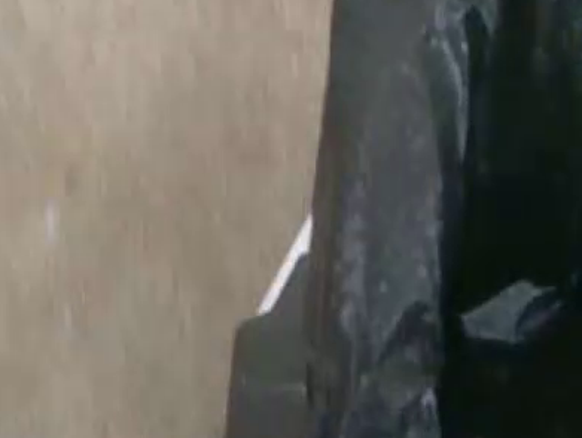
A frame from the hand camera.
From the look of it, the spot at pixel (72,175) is 39 cm from the camera.
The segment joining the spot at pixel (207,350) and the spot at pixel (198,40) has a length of 14 cm.
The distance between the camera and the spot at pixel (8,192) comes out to 38 cm.
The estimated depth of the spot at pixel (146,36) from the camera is 43 cm.
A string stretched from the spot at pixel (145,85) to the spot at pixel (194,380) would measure 13 cm.
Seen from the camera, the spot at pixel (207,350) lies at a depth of 39 cm.
